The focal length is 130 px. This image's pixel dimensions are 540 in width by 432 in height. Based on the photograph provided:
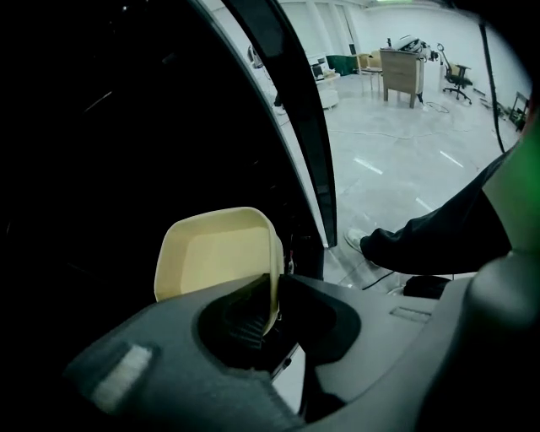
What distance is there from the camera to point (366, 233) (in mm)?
648

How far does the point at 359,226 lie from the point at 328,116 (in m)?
1.586

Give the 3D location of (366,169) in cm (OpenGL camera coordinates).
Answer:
(74.6, 34.1, -83.5)

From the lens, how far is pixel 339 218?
758 mm

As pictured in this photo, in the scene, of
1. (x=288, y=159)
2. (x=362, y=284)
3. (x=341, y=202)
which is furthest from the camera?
(x=341, y=202)

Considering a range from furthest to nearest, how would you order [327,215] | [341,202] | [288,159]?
[341,202] > [327,215] > [288,159]

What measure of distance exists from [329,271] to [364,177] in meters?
0.715

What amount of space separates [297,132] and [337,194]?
79.4cm

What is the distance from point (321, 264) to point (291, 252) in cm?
26.5

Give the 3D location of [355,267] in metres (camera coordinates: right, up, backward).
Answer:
(0.463, -0.305, -0.594)

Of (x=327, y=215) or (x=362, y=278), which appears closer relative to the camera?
(x=327, y=215)

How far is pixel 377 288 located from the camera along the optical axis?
49.4 cm

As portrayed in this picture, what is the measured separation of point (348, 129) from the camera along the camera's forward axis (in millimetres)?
1134

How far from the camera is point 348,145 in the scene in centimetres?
102.1

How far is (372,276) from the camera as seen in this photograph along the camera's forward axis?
1.756 ft

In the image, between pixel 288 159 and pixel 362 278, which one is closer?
pixel 288 159

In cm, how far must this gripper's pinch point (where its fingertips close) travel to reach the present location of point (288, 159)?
17.3

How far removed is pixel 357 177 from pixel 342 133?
665mm

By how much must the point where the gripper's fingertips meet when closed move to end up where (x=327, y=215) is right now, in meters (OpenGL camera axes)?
(0.169, 0.044, -0.270)

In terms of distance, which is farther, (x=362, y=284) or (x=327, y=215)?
(x=362, y=284)

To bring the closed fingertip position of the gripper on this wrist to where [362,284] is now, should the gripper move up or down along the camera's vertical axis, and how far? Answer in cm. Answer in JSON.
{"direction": "down", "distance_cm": 33.1}

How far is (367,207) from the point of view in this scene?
711 mm

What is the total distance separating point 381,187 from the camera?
28.31 inches

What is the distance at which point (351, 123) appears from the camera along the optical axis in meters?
1.165

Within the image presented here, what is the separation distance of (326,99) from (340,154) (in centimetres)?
147.0

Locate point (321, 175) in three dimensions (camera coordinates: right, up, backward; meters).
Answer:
(0.099, 0.075, -0.241)
